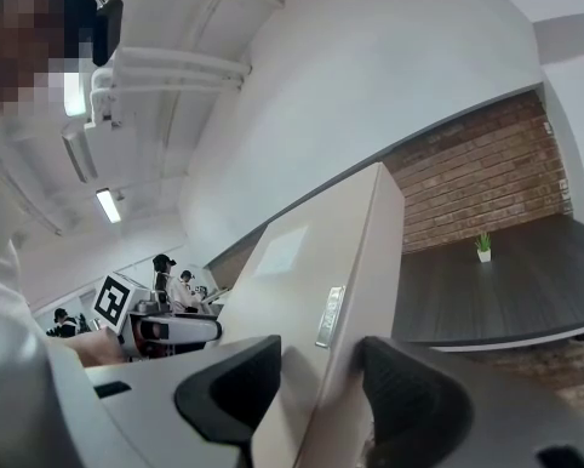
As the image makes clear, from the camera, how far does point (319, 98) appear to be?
43.30 inches

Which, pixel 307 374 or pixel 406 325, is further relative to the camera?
pixel 406 325

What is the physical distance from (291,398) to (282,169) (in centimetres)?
158.1

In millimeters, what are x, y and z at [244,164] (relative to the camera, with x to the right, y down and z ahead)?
(-516, -741, 1911)

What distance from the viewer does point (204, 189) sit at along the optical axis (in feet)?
9.427

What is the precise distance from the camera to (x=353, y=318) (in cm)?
8.9

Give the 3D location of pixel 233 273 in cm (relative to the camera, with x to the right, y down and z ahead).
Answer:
(-112.4, 73.0, 339.5)

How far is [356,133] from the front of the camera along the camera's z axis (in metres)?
1.001

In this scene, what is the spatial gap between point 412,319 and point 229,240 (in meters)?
2.572

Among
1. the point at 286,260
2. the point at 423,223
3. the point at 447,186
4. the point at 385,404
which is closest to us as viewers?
the point at 385,404

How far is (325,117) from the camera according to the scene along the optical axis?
111.2cm

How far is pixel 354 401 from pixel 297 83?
1649 millimetres

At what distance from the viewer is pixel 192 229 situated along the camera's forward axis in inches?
157.53

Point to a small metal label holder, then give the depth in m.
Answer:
(330,314), 0.094 m

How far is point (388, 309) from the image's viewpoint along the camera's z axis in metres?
0.100

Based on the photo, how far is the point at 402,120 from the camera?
2.597ft

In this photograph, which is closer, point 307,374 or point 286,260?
point 307,374

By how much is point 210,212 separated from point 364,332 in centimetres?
319.3
